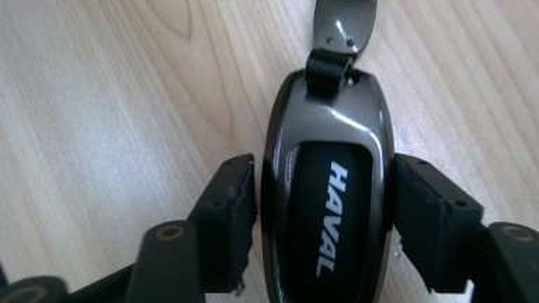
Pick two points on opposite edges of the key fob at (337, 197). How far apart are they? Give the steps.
True size ≈ 3.4 cm
Edges: (261, 197), (385, 197)
Size in pixels = 385 - 261 = 124 px
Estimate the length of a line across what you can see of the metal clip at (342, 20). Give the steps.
True size ≈ 1.9 cm
Edges: (315, 17), (372, 25)
Size in pixels = √((372 - 315)² + (25 - 17)²) = 58 px
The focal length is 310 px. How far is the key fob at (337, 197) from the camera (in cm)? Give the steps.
Depth = focal length × true size / size in pixels = 310 × 3.4 / 124 = 8.5 cm
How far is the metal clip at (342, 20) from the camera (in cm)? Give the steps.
Depth = focal length × true size / size in pixels = 310 × 1.9 / 58 = 10.2 cm
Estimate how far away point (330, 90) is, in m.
0.083
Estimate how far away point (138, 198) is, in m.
0.112
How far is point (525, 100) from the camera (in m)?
0.108
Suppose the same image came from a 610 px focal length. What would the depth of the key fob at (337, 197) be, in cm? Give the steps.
Depth = focal length × true size / size in pixels = 610 × 3.4 / 124 = 16.7 cm
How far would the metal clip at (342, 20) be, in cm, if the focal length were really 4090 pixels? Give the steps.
Depth = focal length × true size / size in pixels = 4090 × 1.9 / 58 = 134.0 cm
